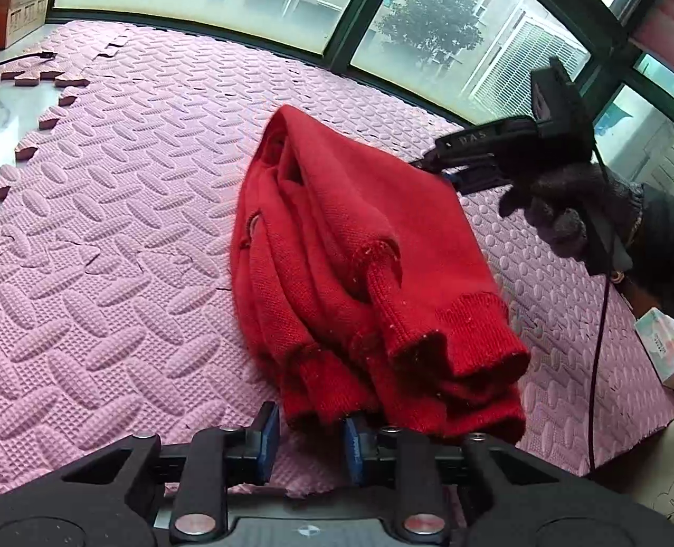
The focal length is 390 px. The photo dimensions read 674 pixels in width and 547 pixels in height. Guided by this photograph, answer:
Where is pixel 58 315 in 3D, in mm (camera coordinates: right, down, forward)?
(-134, 17, 155)

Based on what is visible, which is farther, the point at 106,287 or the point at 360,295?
the point at 106,287

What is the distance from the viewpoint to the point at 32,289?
15.6 centimetres

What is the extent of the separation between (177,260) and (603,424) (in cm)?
39.1

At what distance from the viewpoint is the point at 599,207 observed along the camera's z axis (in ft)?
0.89

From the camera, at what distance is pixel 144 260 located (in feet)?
0.67

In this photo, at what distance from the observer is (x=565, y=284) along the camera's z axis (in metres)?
0.48

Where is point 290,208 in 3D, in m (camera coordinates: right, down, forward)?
(-0.022, -0.032, 0.186)

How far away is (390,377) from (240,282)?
0.10 meters

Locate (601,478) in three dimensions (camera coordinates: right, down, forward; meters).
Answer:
(0.237, 0.168, 0.250)

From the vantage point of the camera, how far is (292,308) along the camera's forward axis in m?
0.15

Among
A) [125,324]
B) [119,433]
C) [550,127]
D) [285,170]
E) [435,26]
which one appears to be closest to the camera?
[119,433]

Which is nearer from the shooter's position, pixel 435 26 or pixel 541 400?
pixel 541 400

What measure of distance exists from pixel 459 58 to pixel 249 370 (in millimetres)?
861

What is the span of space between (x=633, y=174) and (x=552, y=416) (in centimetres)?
121.1

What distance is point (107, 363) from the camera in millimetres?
152

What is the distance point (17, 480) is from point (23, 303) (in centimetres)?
8.9

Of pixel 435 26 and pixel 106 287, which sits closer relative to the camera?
pixel 106 287

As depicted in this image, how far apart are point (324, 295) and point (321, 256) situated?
2.0cm

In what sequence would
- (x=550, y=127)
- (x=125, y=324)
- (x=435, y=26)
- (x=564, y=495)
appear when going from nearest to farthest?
1. (x=564, y=495)
2. (x=125, y=324)
3. (x=550, y=127)
4. (x=435, y=26)

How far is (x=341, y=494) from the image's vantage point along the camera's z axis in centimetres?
16.0

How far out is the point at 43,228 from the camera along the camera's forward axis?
18.4cm

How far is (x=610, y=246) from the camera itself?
262 millimetres
